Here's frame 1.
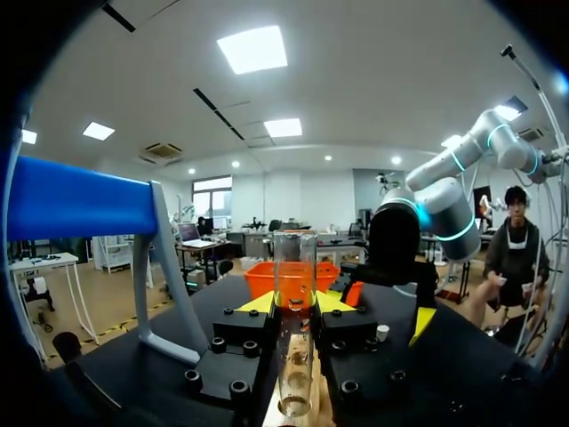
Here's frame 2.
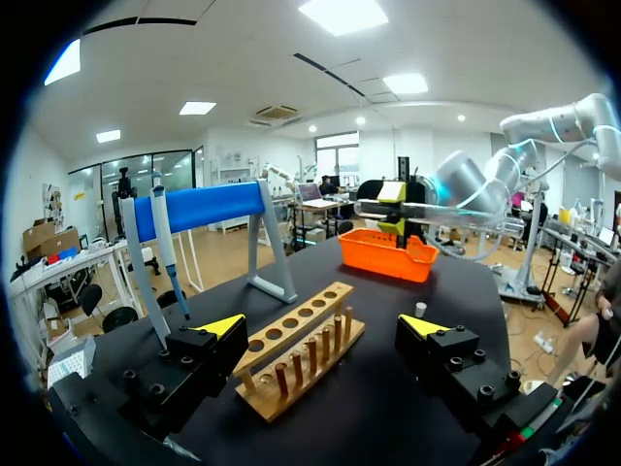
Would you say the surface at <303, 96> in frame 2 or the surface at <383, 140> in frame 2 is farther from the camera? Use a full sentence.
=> Ranking the surface at <303, 96> in frame 2 and the surface at <383, 140> in frame 2 by depth, the farther comes out as the surface at <383, 140> in frame 2.
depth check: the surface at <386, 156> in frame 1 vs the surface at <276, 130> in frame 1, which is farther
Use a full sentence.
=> Of the surface at <386, 156> in frame 1 and the surface at <276, 130> in frame 1, the more distant from the viewpoint is the surface at <386, 156> in frame 1.
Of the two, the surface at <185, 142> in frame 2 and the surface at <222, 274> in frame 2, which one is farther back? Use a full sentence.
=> Between the surface at <185, 142> in frame 2 and the surface at <222, 274> in frame 2, the greater distance from the camera belongs to the surface at <185, 142> in frame 2.
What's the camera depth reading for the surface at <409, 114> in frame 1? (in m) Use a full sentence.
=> The estimated depth of the surface at <409, 114> in frame 1 from the camera is 2.3 m.
